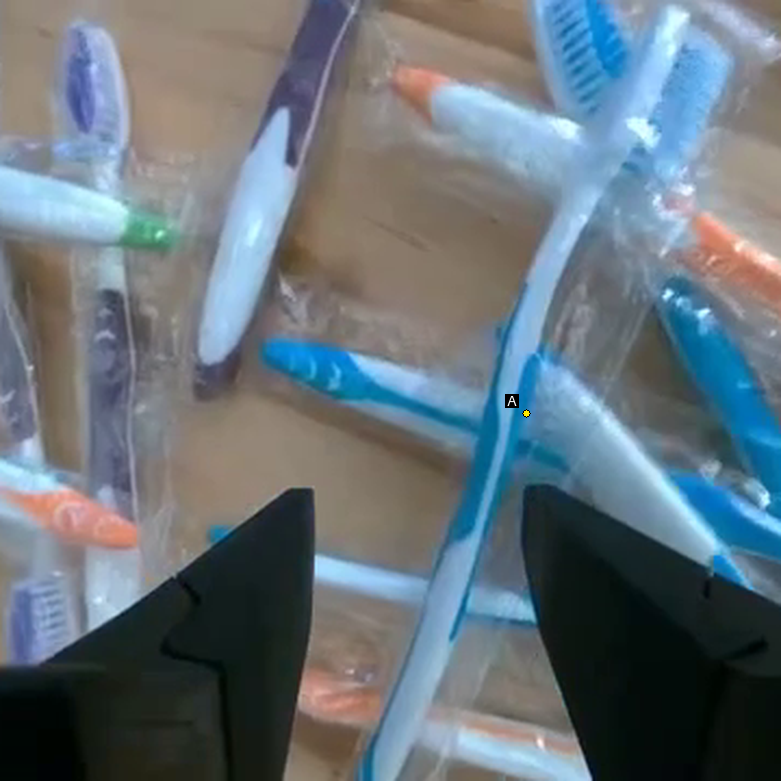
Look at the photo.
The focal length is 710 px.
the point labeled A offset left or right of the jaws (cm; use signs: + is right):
2.1
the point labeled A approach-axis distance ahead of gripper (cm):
3.1
